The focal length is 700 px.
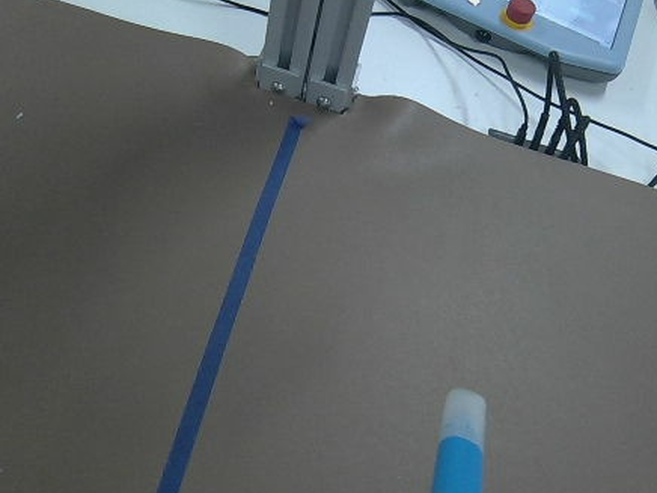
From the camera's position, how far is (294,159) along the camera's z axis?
47.8 centimetres

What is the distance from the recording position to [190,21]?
0.69 metres

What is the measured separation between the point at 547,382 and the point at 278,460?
0.17 m

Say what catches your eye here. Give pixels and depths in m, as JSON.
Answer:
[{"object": "aluminium post", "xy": [309, 12], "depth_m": 0.446}]

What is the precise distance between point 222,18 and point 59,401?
1.497ft

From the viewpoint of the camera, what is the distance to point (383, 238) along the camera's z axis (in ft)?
1.49

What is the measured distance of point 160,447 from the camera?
0.35 metres

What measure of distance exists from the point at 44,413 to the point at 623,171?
1.868 feet

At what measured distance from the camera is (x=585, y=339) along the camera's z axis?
438mm

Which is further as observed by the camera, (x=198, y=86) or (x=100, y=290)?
(x=198, y=86)

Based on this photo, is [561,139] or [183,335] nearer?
[183,335]

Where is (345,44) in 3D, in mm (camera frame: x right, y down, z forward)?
(12, -130, 459)

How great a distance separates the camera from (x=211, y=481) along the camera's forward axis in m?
0.35

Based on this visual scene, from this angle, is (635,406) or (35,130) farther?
(35,130)

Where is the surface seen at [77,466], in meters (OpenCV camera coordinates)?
(-0.121, 0.107, 0.343)

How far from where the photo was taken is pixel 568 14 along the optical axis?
763 mm

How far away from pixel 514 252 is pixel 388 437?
16.4cm

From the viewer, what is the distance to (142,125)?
18.56 inches
